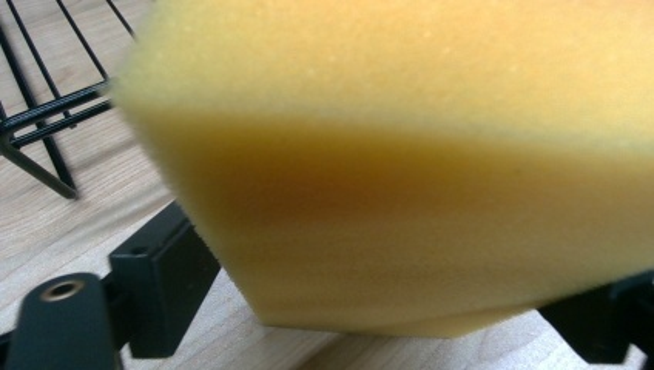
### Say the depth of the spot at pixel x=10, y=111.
16.0 cm.

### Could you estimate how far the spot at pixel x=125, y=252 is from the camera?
6.5 cm.

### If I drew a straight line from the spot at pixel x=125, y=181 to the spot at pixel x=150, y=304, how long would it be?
9.8 cm.

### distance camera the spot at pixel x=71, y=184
13.9 cm.

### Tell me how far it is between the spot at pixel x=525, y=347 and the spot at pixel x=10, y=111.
24.6 cm.

